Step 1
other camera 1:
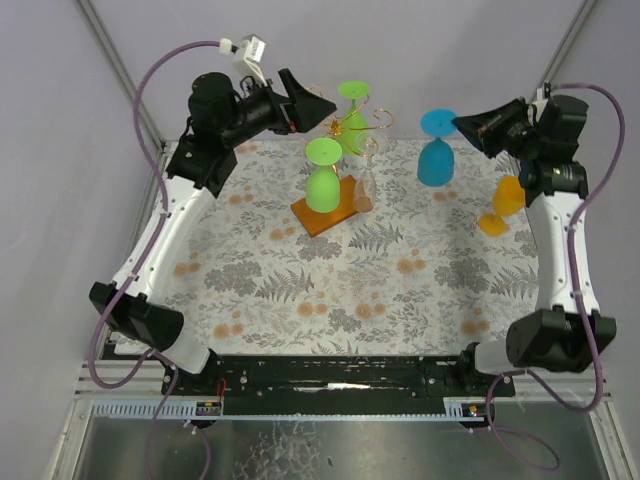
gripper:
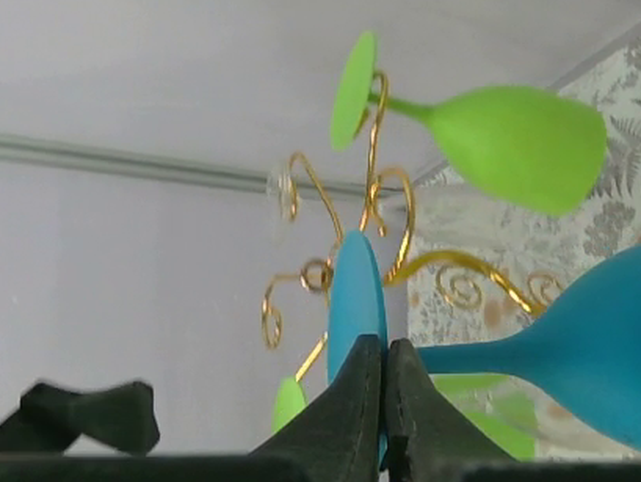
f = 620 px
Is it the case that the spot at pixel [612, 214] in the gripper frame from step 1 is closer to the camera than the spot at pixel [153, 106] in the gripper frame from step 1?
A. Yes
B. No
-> A.
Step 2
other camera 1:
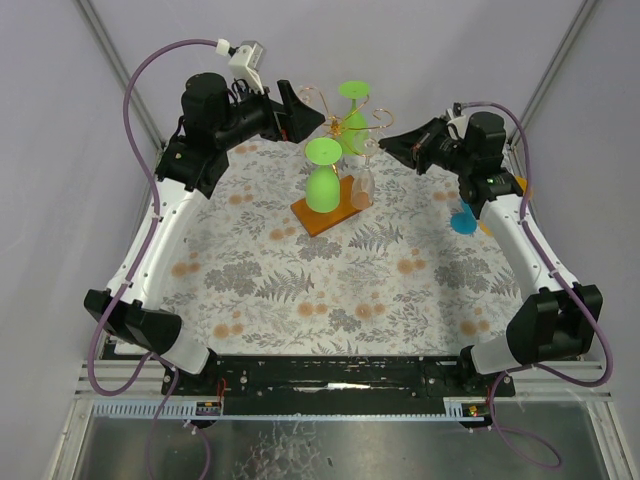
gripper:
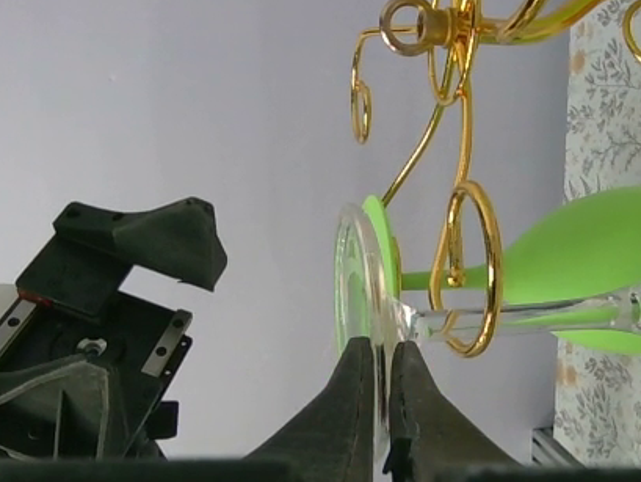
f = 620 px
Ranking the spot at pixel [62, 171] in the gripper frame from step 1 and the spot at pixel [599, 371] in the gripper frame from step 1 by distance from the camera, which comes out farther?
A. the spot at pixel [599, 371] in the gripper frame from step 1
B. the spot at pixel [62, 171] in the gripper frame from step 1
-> B.
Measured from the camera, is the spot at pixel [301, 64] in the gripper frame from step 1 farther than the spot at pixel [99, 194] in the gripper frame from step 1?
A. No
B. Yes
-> A.
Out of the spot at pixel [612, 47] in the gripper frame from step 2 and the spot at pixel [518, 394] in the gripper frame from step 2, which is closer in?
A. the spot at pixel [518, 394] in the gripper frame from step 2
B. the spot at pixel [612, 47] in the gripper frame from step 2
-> B.
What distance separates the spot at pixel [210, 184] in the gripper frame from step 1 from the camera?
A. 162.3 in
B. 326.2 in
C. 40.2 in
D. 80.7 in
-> C.
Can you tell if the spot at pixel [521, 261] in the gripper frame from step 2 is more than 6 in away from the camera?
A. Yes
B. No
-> A.
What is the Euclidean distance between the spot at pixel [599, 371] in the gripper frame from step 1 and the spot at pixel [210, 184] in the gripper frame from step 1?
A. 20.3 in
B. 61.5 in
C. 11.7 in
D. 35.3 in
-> D.
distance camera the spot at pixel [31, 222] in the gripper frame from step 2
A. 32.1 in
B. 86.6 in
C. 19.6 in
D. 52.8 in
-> A.
